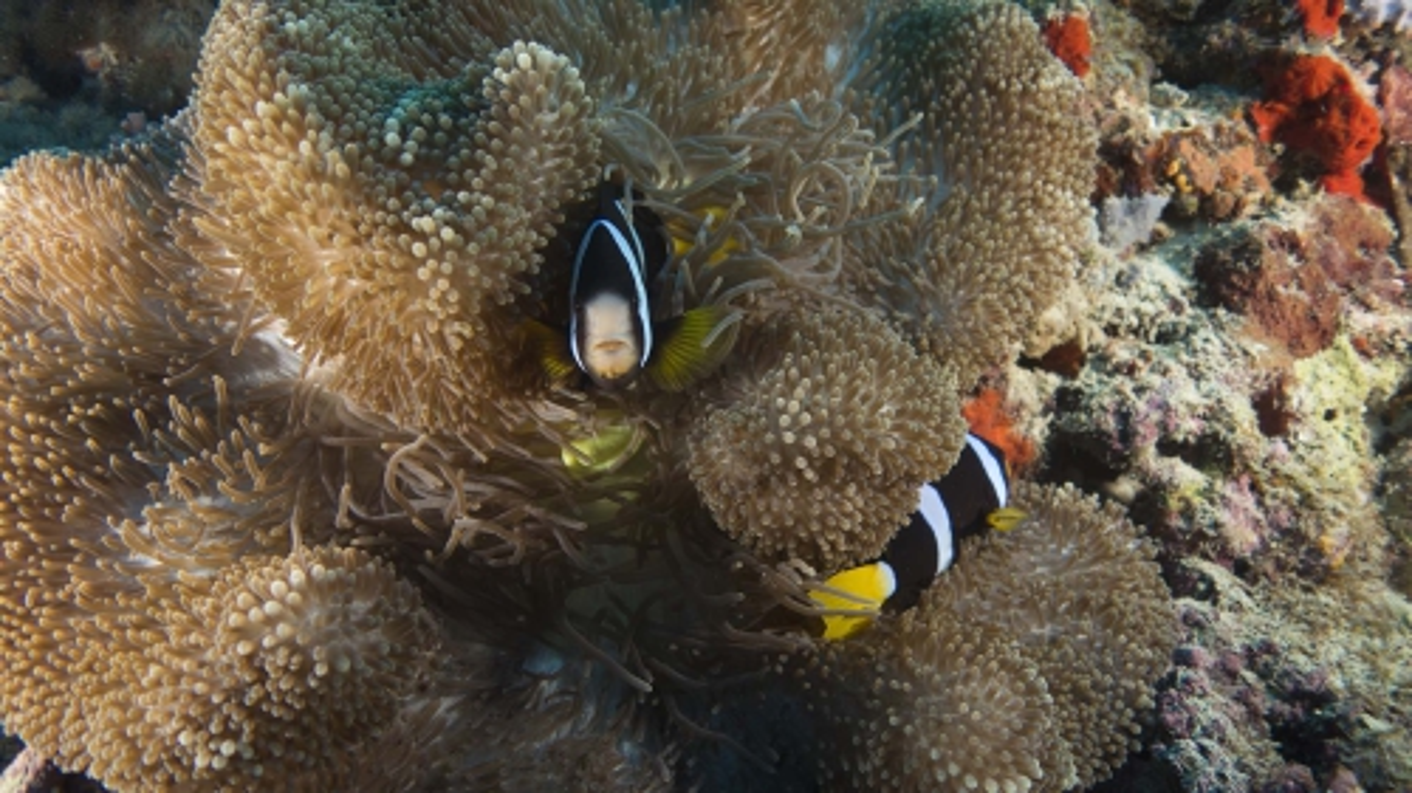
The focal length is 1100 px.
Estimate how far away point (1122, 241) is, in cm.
55.6
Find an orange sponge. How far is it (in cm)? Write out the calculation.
Position in the image: (1320, 119)
Opposite edges: (1277, 69), (1362, 196)
Size in pixels = √((1362 - 1277)² + (196 - 69)²) = 153 px
Physical size ≈ 8.2 cm
Depth = focal length · physical size / size in pixels = 1100 · 8.2 / 153 = 59.0 cm
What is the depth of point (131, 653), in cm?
31.3
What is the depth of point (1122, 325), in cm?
53.9
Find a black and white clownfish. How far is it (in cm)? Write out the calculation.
Position in the image: (927, 537)
Opposite edges: (826, 636), (1003, 464)
Size in pixels = √((1003 - 826)² + (636 - 464)²) = 247 px
Physical size ≈ 9.3 cm
Depth = focal length · physical size / size in pixels = 1100 · 9.3 / 247 = 41.4 cm
